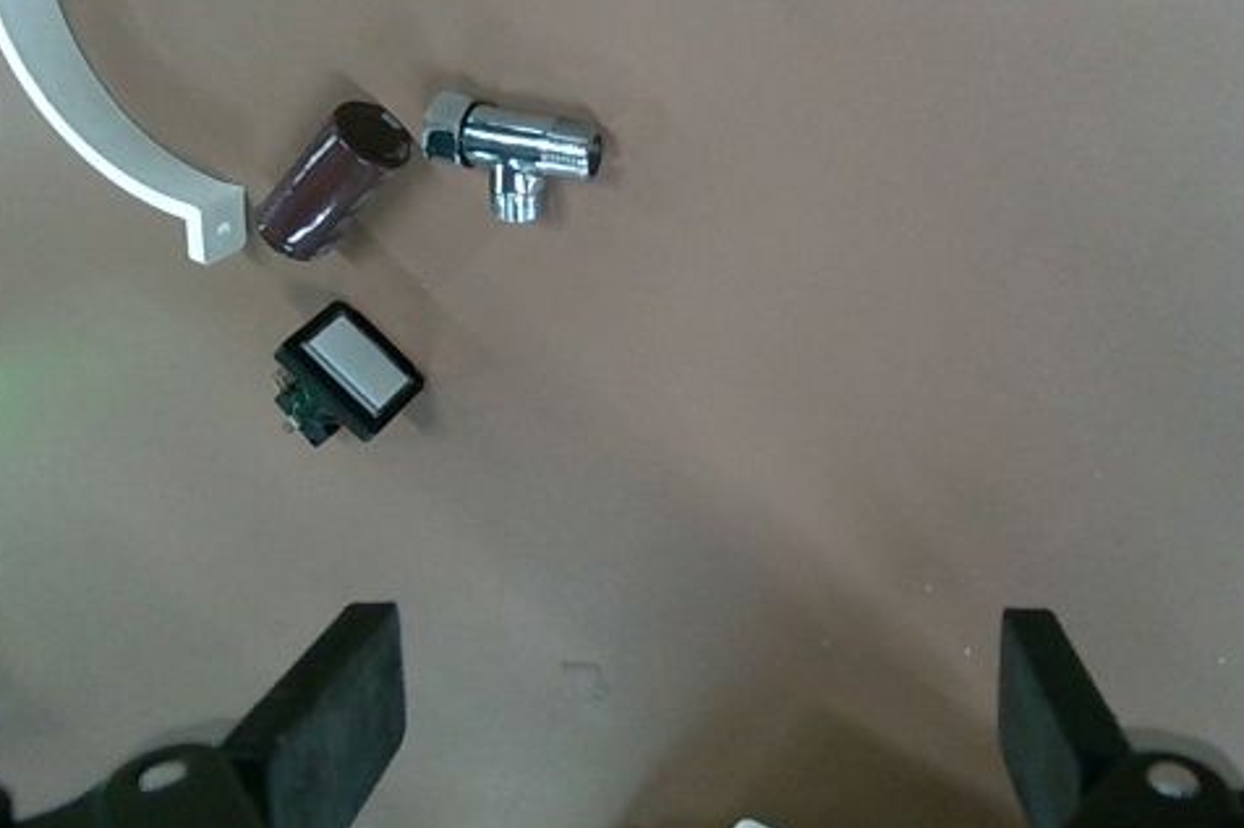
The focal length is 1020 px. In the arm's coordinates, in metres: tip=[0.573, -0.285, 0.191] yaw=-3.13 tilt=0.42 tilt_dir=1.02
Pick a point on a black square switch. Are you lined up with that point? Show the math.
Black square switch: at (351, 374)
Going straight down, the gripper lands at: (867, 217)
Error right in the picture ≈ -0.198 m
Error up in the picture ≈ -0.073 m
Picture right, in the arm's axes = (cos(yaw), sin(yaw)) = (cos(-3.13), sin(-3.13)) = (-1.000, -0.012)
Picture up, in the arm's axes = (-sin(yaw), cos(yaw)) = (0.012, -1.000)
Move = error right · picture right + error up · picture up = -0.198 · (-1.000, -0.012) + (-0.073) · (0.012, -1.000) = (0.197, 0.075) m
Goal = tip + move = (0.573, -0.285) + (0.197, 0.075) = (0.770, -0.210) m
Distance to move = √(0.197² + 0.075²) = 0.211 m
Lined up (within 0.02 m)? 0.211 ≥ 0.02, so no
